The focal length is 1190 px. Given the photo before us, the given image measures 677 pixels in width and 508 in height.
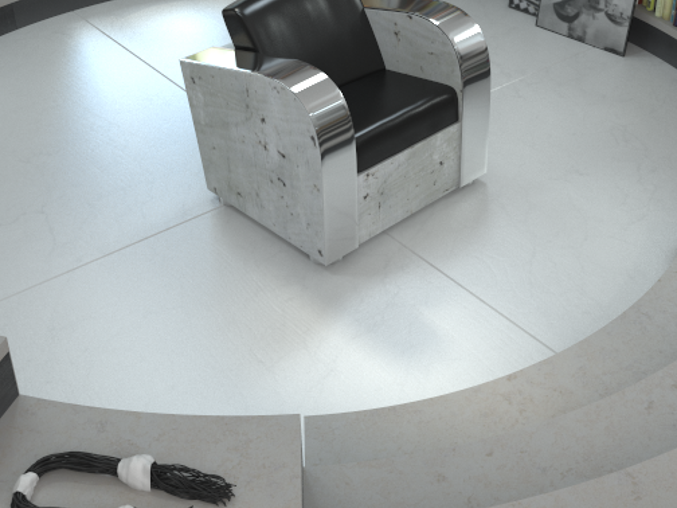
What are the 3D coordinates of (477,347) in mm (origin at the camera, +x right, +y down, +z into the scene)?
(434, 291, 3715)

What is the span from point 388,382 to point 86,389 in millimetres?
893

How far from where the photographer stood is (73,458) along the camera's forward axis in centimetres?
263

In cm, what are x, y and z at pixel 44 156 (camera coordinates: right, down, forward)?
(-112, -38, 467)

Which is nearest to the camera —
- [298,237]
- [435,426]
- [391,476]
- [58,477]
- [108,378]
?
[58,477]

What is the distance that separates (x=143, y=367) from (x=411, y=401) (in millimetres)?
825

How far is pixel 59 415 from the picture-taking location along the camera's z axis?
110 inches

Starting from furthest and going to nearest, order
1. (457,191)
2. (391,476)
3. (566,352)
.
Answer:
(457,191) > (566,352) > (391,476)

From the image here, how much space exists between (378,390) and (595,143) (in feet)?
5.41

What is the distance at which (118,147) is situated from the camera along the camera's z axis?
4.71m

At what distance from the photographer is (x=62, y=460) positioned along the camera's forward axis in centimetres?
265

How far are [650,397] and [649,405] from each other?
0.03 m

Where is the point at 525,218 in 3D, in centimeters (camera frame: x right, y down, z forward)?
(68, -13, 426)

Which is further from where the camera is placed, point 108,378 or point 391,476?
point 108,378

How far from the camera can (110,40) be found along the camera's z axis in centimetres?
545

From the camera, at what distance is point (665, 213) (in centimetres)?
427

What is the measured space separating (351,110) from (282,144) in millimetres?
323

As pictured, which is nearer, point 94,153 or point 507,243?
point 507,243

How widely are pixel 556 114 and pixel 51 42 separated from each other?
2305mm

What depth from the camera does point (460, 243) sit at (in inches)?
163

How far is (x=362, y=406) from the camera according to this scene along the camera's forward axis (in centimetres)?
353

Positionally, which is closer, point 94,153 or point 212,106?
point 212,106

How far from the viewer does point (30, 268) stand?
4.11 metres
